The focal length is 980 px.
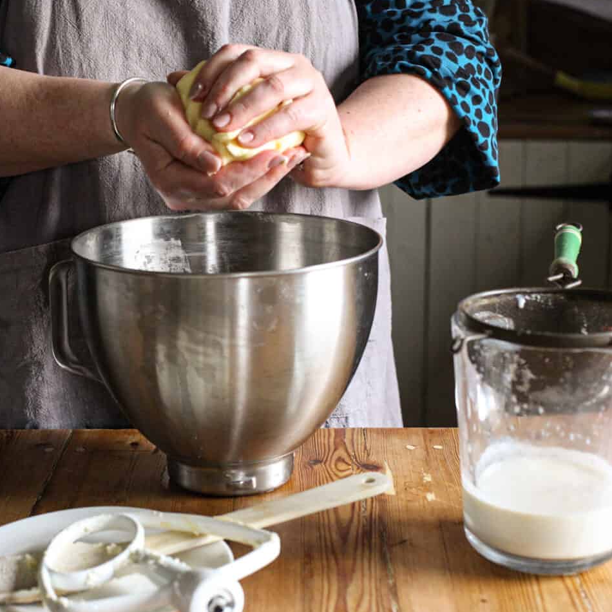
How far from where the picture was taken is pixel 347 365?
0.80 meters

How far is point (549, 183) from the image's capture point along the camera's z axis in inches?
91.7

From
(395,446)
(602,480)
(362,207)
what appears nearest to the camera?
(602,480)

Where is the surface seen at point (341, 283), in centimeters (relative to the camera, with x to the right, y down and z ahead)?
(3, -2, 76)

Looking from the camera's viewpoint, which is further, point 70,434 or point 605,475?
point 70,434

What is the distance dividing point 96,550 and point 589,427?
356mm

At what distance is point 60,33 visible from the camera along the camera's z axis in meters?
0.99

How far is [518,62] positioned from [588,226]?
1.80 feet

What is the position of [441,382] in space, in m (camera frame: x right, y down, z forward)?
(0.34, 0.20, 2.50)

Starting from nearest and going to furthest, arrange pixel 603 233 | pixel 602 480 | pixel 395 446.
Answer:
pixel 602 480
pixel 395 446
pixel 603 233

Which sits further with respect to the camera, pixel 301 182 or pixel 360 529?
pixel 301 182

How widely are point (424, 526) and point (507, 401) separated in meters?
0.13

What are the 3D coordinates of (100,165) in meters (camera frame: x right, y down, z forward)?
(-0.21, -0.15, 1.02)

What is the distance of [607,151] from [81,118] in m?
1.68

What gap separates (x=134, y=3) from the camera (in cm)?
100

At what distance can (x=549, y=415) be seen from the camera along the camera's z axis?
69 centimetres

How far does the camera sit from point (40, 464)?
88cm

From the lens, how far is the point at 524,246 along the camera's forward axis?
2.38 metres

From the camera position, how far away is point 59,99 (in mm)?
905

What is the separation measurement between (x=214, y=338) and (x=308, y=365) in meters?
0.08

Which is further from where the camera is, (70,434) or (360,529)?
(70,434)

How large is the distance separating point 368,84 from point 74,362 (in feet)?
1.36

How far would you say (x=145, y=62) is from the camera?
101 cm
